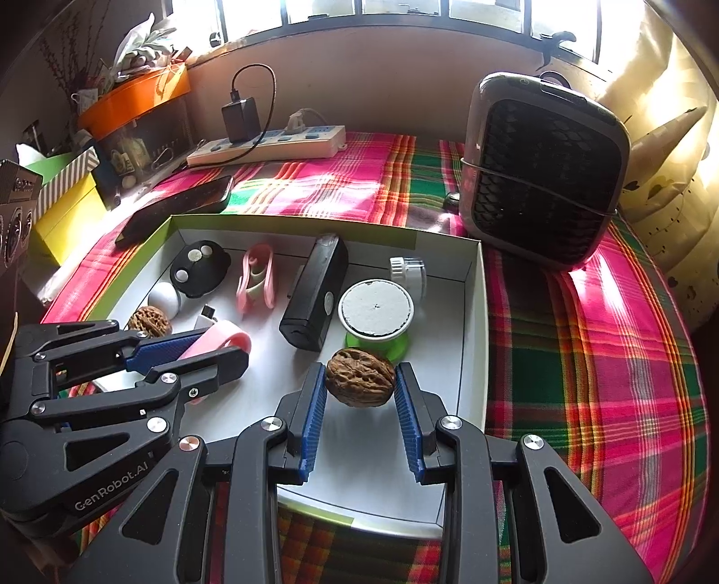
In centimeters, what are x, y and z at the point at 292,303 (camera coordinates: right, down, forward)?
(-3.2, 0.1, 13.5)

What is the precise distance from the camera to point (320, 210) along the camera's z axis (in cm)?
22.8

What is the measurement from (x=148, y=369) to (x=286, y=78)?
1.679 ft

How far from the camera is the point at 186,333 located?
0.126m

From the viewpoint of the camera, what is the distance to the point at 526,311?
156 mm

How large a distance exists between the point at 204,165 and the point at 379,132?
29.8 centimetres

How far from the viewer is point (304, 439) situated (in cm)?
7.3

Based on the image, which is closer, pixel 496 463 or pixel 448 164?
pixel 496 463

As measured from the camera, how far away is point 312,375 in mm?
108

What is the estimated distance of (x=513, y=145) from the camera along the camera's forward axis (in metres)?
0.128

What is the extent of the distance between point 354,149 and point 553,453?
0.376 m

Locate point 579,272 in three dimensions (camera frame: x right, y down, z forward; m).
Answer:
(0.186, -0.024, 0.176)

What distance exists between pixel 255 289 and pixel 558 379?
19.0 cm

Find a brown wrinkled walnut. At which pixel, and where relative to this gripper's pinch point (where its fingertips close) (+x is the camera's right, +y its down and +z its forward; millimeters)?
(360,378), offset (0, -6, -23)

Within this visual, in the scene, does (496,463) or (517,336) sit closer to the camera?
(496,463)

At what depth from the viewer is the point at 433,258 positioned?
161mm

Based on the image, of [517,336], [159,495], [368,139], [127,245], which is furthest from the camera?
[368,139]

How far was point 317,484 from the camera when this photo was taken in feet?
0.337
